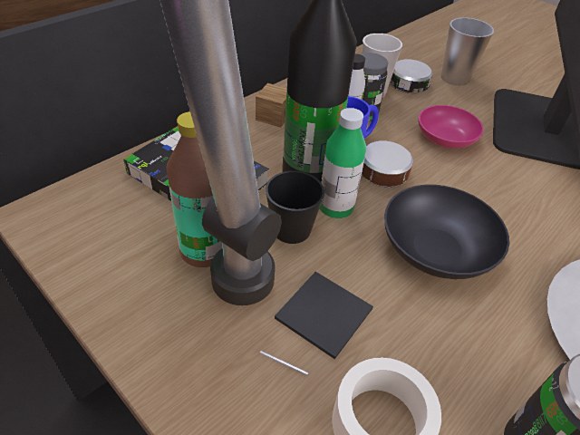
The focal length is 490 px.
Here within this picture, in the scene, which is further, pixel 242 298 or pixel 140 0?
pixel 140 0

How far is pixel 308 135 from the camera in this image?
701 mm

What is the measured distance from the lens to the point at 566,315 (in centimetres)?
62.6

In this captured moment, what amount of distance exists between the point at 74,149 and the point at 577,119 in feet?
2.751

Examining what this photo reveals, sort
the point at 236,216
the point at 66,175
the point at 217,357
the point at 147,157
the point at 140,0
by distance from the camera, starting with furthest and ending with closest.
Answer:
the point at 66,175 > the point at 140,0 > the point at 147,157 > the point at 217,357 > the point at 236,216

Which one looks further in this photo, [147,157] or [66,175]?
[66,175]

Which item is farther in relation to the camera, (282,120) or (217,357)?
(282,120)

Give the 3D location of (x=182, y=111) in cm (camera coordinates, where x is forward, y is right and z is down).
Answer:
(103.5, -22.6, -22.2)

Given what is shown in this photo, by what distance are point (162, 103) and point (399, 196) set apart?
532 mm

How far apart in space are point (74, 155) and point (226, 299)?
18.96 inches

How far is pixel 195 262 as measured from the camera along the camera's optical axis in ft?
2.150

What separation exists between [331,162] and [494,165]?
0.347 m

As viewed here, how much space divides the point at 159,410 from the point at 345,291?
0.265m

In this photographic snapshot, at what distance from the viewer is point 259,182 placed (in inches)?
30.23

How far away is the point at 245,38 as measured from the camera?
104.7cm

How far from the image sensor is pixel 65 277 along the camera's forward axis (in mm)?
637

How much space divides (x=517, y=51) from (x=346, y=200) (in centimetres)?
73.9

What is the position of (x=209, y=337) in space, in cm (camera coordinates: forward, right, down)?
(58.8, -9.6, 14.4)

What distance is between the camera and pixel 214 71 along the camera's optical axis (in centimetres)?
37.5

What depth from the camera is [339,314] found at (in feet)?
2.016

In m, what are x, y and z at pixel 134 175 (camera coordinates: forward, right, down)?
(0.772, -0.244, -0.066)

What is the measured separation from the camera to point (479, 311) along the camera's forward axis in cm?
63.7

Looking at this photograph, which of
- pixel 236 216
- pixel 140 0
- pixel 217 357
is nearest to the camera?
pixel 236 216
